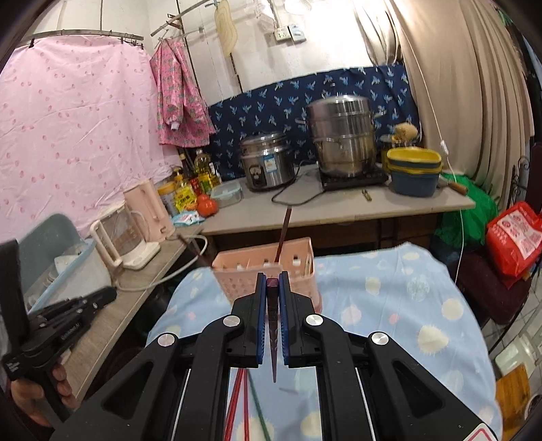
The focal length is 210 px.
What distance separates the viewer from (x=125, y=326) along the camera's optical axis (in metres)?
0.394

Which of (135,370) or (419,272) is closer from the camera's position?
(135,370)

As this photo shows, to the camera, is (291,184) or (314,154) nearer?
(291,184)

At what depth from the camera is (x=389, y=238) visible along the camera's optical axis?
789 millimetres

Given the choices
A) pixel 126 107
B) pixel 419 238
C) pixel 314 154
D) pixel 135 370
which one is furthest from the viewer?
pixel 314 154

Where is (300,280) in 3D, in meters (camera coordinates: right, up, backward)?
(0.051, -0.102, -0.348)

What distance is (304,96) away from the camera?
982 mm

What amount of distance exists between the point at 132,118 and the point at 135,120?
0.026 meters

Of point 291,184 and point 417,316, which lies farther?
point 291,184

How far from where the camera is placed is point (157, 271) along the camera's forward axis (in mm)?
574

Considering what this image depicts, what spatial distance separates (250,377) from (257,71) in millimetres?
1395

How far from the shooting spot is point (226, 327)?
2.72 inches

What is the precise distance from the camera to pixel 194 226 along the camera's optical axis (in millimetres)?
802

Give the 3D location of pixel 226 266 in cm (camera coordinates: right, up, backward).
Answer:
(-9.2, -9.7, -42.9)

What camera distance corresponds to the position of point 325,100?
68.0cm

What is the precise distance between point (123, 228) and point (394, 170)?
956 millimetres

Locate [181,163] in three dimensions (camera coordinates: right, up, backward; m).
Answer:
(-0.546, 0.350, -1.178)

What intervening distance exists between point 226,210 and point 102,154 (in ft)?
2.164

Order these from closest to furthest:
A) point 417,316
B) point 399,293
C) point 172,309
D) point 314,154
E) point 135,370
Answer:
point 135,370
point 417,316
point 399,293
point 172,309
point 314,154

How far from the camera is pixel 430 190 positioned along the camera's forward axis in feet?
1.942

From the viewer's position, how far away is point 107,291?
17.6cm

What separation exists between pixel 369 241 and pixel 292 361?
2.764 ft

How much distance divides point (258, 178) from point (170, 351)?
37.15 inches
